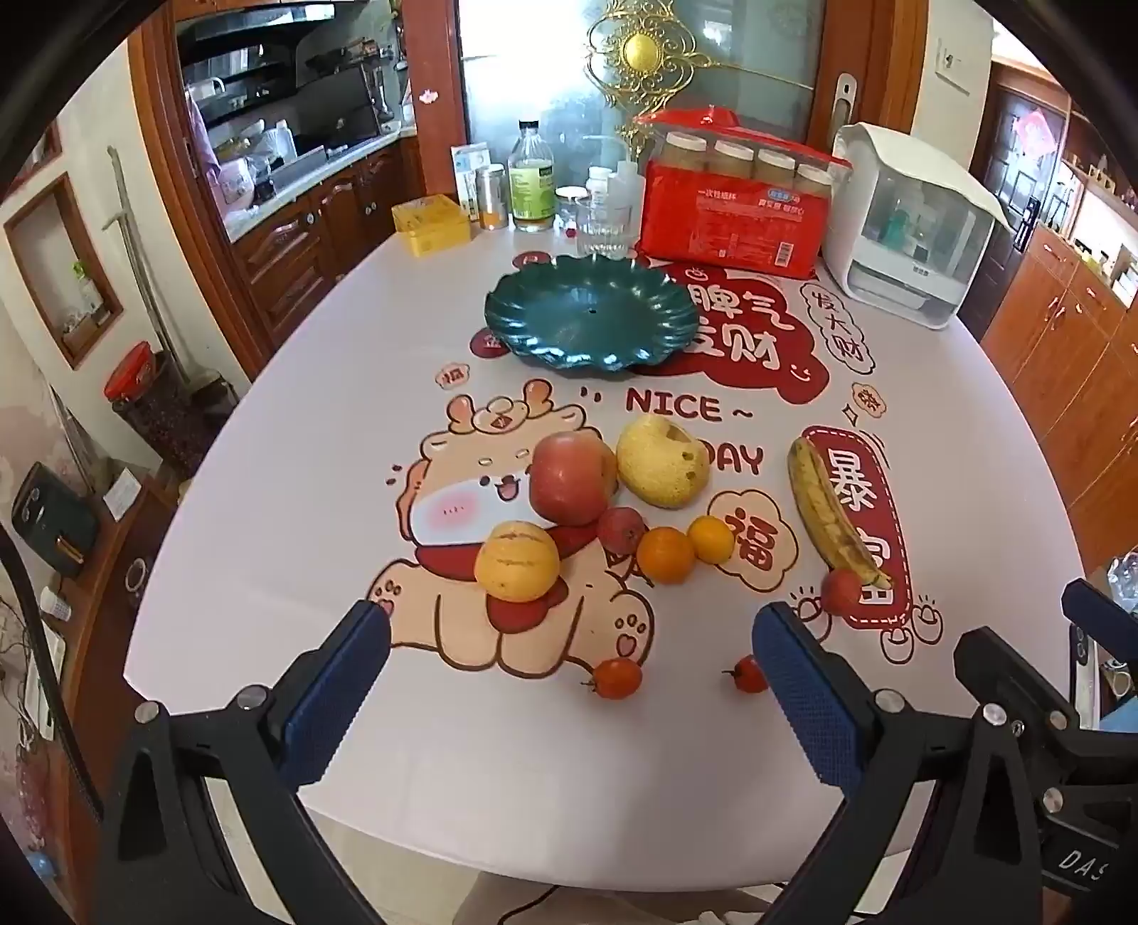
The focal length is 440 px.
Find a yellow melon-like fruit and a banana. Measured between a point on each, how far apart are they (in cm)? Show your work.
Yellow melon-like fruit: at (666, 467), depth ≈ 29.4 cm
Banana: at (831, 531), depth ≈ 28.7 cm
Offset across the image ≈ 14.1 cm
Depth offset = 29.4 - 28.7 = 0.7 cm
Straight-line distance = √(offset across the image² + depth offset²) = √(14.1² + 0.7²) = 14.1 cm
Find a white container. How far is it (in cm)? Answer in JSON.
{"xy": [879, 233], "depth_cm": 46.7}
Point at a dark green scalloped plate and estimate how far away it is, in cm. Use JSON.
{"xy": [602, 313], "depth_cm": 47.4}
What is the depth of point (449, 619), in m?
0.286
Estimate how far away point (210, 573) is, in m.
0.298
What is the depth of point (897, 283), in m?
0.488
